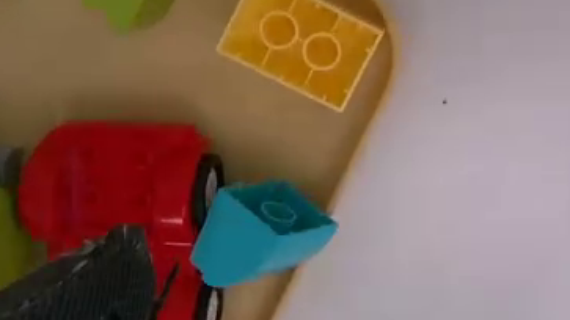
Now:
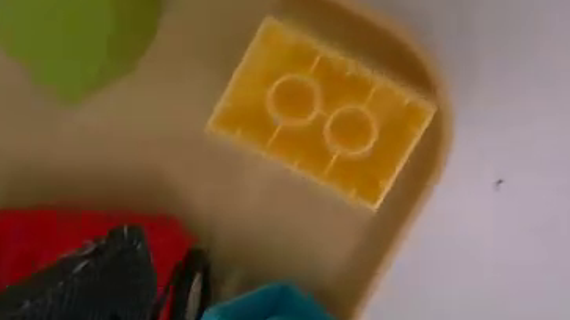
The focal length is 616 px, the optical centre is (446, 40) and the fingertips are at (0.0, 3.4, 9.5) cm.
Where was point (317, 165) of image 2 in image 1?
[298, 78]
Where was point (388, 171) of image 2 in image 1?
[350, 82]
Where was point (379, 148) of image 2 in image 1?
[342, 64]
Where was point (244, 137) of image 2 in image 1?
[243, 58]
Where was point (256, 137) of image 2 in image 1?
[252, 58]
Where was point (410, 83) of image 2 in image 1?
[365, 17]
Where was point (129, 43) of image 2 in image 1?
out of view
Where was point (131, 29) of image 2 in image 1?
out of view
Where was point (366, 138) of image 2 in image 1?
[333, 57]
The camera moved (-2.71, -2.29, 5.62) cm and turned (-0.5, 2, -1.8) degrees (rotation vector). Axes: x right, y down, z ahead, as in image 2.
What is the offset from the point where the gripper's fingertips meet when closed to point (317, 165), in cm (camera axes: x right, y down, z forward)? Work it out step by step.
Match in image 1: (298, 78)
Lens distortion: small
Corrected for the turn = (298, 78) rotated by (0.5, -2, 1.8) degrees = (274, 68)
Parallax in y = 68 - 165 = -97 px
Pixels from centre = 68 - 40 = 28 px
Depth = (focal length * move down - pixels from centre * move ahead) / parallax = (616 * (-2.29) - 28 * 5.62) / (-97) = (-1410.64 - 157.36) / (-97) = -1568 / (-97) = 16.2 cm
Right of the camera = (x - centre x) * depth / focal length = (317 - 446) * 16.2 / 616 = -3.4 cm
Down from the camera = (y - centre y) * depth / focal length = (165 - 40) * 16.2 / 616 = 3.3 cm
Offset = (right, down, depth) - fingertips = (-3.4, 3.3, 16.2) - (0.0, 3.4, 9.5) = (-3.4, -0.1, 6.7) cm
Would the fingertips close on that exact spot? no
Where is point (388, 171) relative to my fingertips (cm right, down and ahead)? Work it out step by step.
Match in image 1: (350, 82)
Lens distortion: small
Corrected for the turn = (350, 82) rotated by (0.5, -2, 1.8) degrees = (327, 73)
Parallax in y = 73 - 171 = -98 px
Pixels from centre = 73 - 40 = 33 px
Depth = (focal length * move down - pixels from centre * move ahead) / parallax = (616 * (-2.29) - 33 * 5.62) / (-98) = (-1410.64 - 185.46) / (-98) = -1596.1 / (-98) = 16.3 cm
Right of the camera = (x - centre x) * depth / focal length = (388 - 446) * 16.3 / 616 = -1.5 cm
Down from the camera = (y - centre y) * depth / focal length = (171 - 40) * 16.3 / 616 = 3.5 cm
Offset = (right, down, depth) - fingertips = (-1.5, 3.5, 16.3) - (0.0, 3.4, 9.5) = (-1.5, 0.1, 6.8) cm
Would the fingertips close on that exact spot? no
